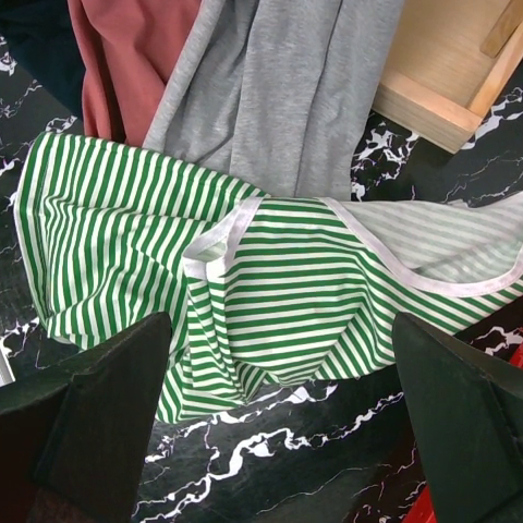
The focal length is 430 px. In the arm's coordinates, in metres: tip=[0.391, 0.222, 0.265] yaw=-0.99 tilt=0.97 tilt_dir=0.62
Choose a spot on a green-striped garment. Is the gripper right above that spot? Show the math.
Green-striped garment: pixel (282, 291)
Spot straight below the gripper: (299, 312)
Offset right in the image ≈ -0.013 m
Offset up in the image ≈ 0.017 m
Image right, in the arm's axes = (cos(yaw), sin(yaw)) = (cos(-0.99), sin(-0.99)) = (0.549, -0.836)
Image up, in the arm's axes = (-sin(yaw), cos(yaw)) = (0.836, 0.549)
Move = offset right · image right + offset up · image up = -0.013 · (0.549, -0.836) + 0.017 · (0.836, 0.549) = (0.007, 0.020) m
Goal = tip + move = (0.391, 0.222) + (0.007, 0.020) = (0.398, 0.242) m
Length of the move = √(0.007² + 0.020²) = 0.021 m
Lined up (within 0.02 m)? 0.021 ≥ 0.02, so no
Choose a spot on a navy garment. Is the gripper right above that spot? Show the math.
Navy garment: pixel (35, 27)
Spot straight below the gripper: (299, 312)
Offset right in the image ≈ -0.225 m
Offset up in the image ≈ 0.247 m
Image right, in the arm's axes = (cos(yaw), sin(yaw)) = (cos(-0.99), sin(-0.99)) = (0.549, -0.836)
Image up, in the arm's axes = (-sin(yaw), cos(yaw)) = (0.836, 0.549)
Move = offset right · image right + offset up · image up = -0.225 · (0.549, -0.836) + 0.247 · (0.836, 0.549) = (0.083, 0.324) m
Goal = tip + move = (0.391, 0.222) + (0.083, 0.324) = (0.474, 0.546) m
Length of the move = √(0.083² + 0.324²) = 0.334 m
Lined up (within 0.02 m)? 0.334 ≥ 0.02, so no
